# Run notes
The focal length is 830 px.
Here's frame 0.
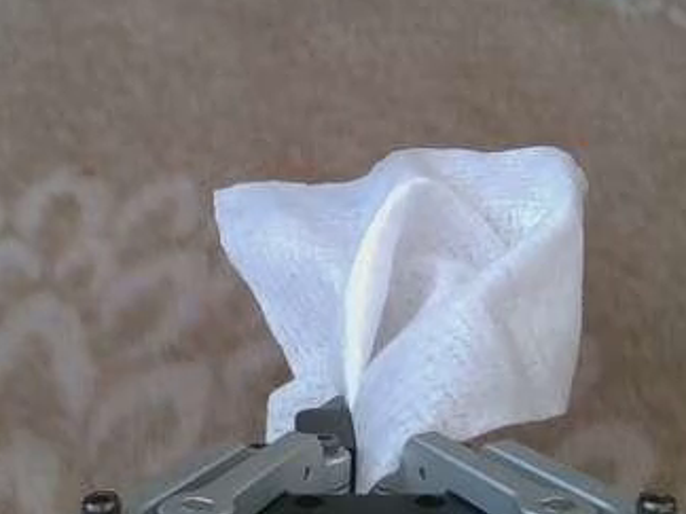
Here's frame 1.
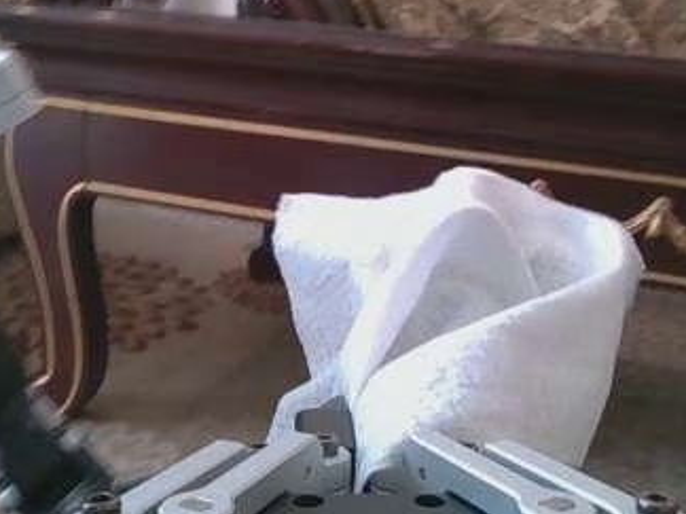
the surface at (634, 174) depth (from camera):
76.9 centimeters
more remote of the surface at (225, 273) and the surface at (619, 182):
The surface at (225, 273)
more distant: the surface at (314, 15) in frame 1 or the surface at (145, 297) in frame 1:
The surface at (314, 15) in frame 1
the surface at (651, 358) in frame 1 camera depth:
146.2 centimeters
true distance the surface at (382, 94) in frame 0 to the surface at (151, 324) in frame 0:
21.8 centimeters
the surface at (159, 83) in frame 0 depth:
45.0 centimeters
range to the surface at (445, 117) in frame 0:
45.2 centimeters
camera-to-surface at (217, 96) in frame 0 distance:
44.6 centimeters
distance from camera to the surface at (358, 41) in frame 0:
51.9 centimeters
